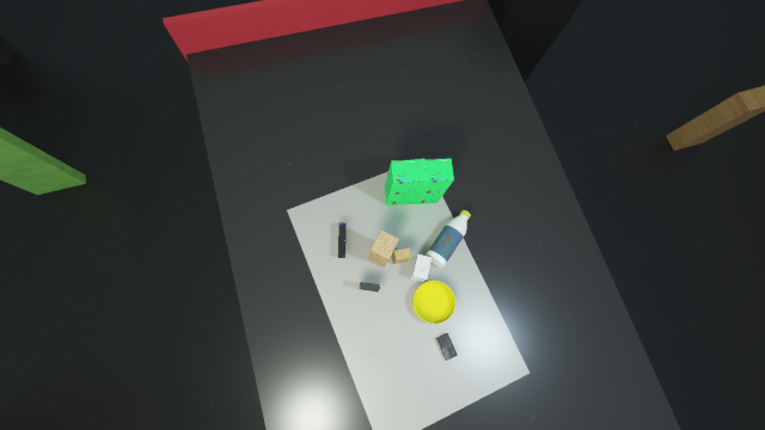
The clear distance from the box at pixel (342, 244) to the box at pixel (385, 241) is 65 millimetres.
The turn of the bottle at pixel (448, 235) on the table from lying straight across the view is 55 deg.
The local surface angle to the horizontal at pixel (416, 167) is 0 deg.
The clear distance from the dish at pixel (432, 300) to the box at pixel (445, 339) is 33 millimetres.
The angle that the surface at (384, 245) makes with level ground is 0 deg.
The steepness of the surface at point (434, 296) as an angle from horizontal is 0 deg.
